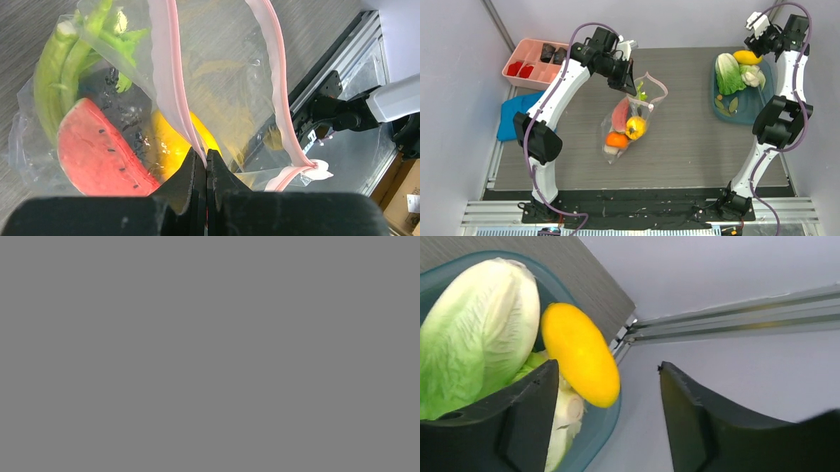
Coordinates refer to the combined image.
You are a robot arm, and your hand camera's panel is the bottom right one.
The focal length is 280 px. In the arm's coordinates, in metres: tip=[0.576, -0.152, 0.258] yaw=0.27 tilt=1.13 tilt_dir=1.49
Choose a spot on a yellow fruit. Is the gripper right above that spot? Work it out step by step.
Yellow fruit: pixel (579, 351)
Going straight down, the gripper lands at: (519, 370)
Gap right in the image ≈ 0.052 m
Gap up in the image ≈ 0.019 m
Image right, in the arm's axes = (cos(yaw), sin(yaw)) = (cos(0.27), sin(0.27)) = (0.964, 0.267)
Image up, in the arm's axes = (-sin(yaw), cos(yaw)) = (-0.267, 0.964)
Move = gap right × image right + gap up × image up = 0.052 × (0.964, 0.267) + 0.019 × (-0.267, 0.964) = (0.045, 0.032) m
Target = tip + move = (0.576, -0.152) + (0.045, 0.032) = (0.621, -0.120) m
Distance to move = √(0.045² + 0.032²) = 0.055 m
Lined up (within 0.02 m)? 0.055 ≥ 0.02, so no
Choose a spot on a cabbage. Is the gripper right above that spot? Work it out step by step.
Cabbage: pixel (478, 336)
Going straight down, the gripper lands at: (519, 370)
Gap right in the image ≈ -0.041 m
Gap up in the image ≈ 0.028 m
Image right, in the arm's axes = (cos(yaw), sin(yaw)) = (cos(0.27), sin(0.27)) = (0.964, 0.267)
Image up, in the arm's axes = (-sin(yaw), cos(yaw)) = (-0.267, 0.964)
Move = gap right × image right + gap up × image up = -0.041 × (0.964, 0.267) + 0.028 × (-0.267, 0.964) = (-0.047, 0.016) m
Target = tip + move = (0.576, -0.152) + (-0.047, 0.016) = (0.529, -0.136) m
Distance to move = √((-0.047)² + 0.016²) = 0.050 m
Lined up (within 0.02 m)? 0.050 ≥ 0.02, so no
